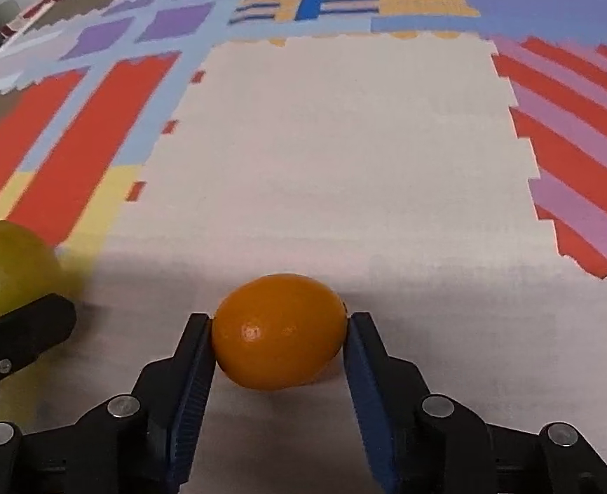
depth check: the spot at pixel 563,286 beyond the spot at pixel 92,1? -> Nope
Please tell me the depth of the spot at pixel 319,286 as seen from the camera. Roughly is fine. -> 116 millimeters
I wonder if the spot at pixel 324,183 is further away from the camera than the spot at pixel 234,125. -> Nope
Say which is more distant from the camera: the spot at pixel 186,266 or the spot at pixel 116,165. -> The spot at pixel 116,165
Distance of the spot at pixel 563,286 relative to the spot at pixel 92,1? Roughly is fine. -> 564 millimeters
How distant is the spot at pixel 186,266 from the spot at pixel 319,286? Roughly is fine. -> 75 millimeters
